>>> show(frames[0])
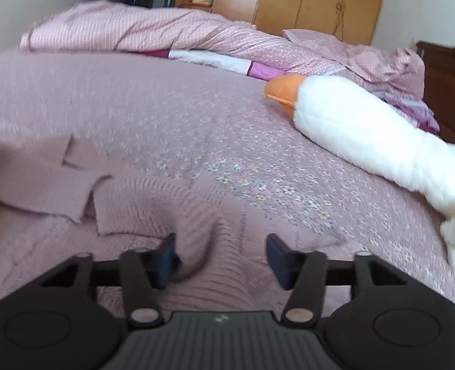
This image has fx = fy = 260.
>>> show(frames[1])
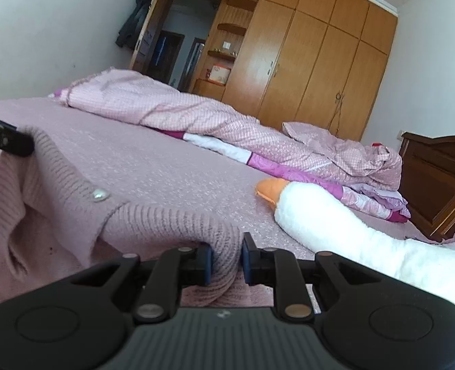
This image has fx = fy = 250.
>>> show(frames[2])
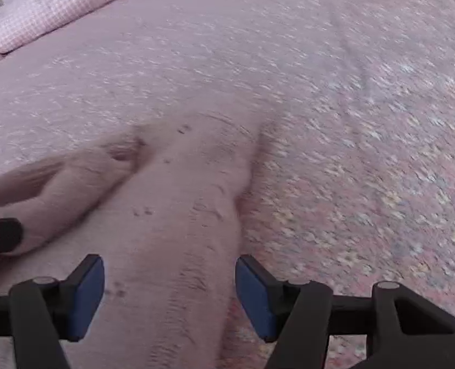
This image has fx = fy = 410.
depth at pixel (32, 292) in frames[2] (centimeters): 8.5
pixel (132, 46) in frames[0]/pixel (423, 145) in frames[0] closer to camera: pixel (423, 145) in frames[0]
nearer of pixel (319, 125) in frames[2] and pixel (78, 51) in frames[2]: pixel (319, 125) in frames[2]
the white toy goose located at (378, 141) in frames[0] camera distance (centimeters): 34.5
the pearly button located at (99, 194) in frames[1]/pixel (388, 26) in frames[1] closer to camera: pearly button located at (99, 194) in frames[1]
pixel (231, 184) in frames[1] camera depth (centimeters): 73.6
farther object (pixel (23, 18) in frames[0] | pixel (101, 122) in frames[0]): pixel (23, 18) in frames[0]
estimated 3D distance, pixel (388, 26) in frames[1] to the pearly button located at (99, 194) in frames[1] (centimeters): 323.5
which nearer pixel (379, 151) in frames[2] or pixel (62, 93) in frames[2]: pixel (379, 151) in frames[2]
